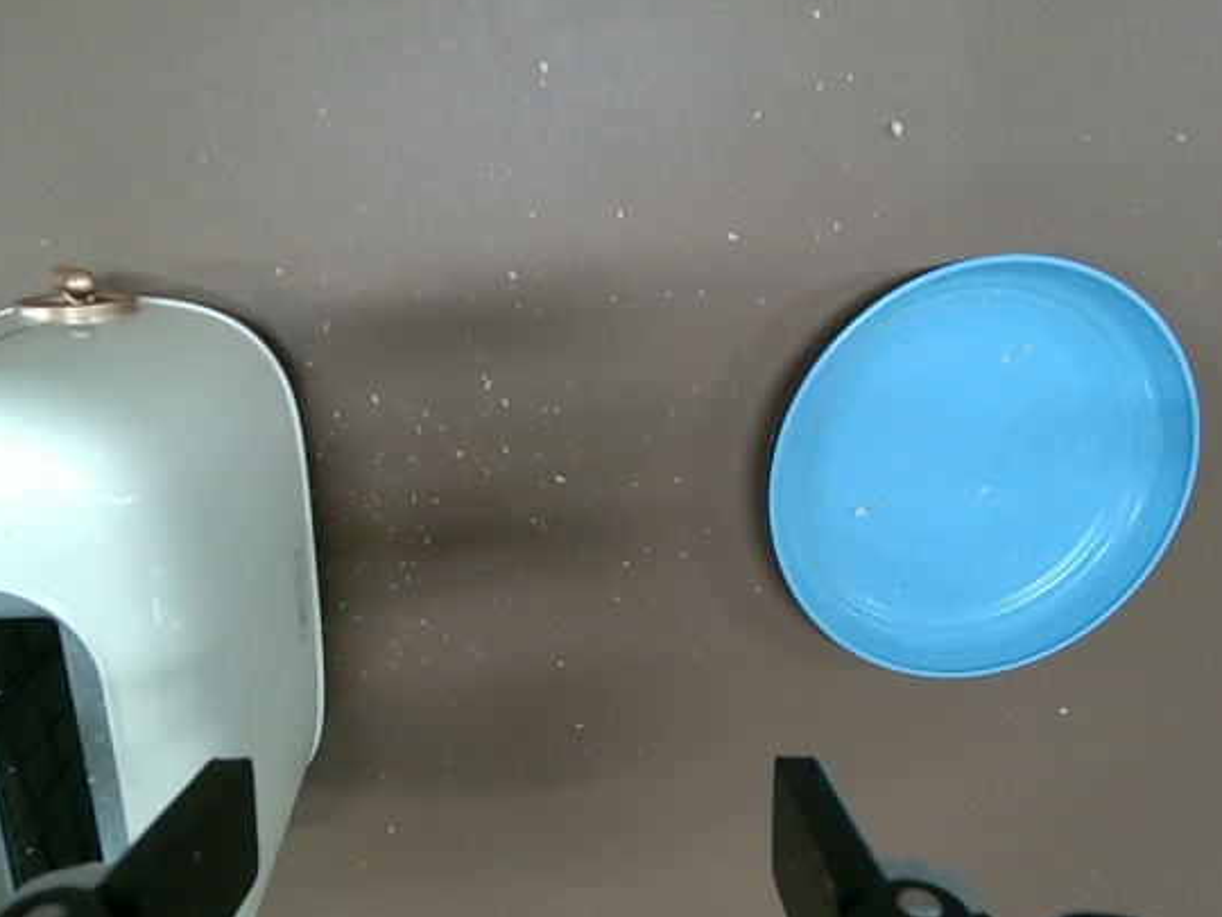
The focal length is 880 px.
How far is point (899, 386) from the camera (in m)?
0.388
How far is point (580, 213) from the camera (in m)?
0.360
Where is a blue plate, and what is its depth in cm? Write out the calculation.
Location: (985, 463)
Edge pixels: (822, 628), (1145, 304)
Size in pixels = sqrt((1145 - 822)**2 + (628 - 304)**2) = 457 px
Physical size ~ 19.7 cm
Depth = focal length * physical size / size in pixels = 880 * 19.7 / 457 = 37.9 cm
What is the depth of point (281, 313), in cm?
36.0
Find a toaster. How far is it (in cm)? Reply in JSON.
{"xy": [80, 530], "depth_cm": 21.5}
